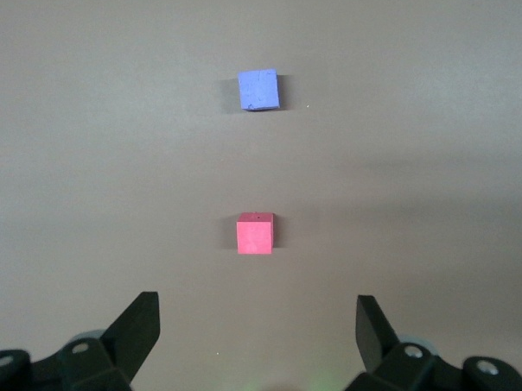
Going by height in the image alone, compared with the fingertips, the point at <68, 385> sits lower.
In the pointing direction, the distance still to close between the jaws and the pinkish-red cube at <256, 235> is 41.7 cm.
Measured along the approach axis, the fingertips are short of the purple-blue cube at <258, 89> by 39.1 cm.
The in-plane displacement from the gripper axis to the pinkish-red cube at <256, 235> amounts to 3.1 cm to the left and 5.8 cm down.
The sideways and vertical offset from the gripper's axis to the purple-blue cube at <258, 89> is 2.3 cm to the left and 18.7 cm up.
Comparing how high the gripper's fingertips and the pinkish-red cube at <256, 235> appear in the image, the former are lower.
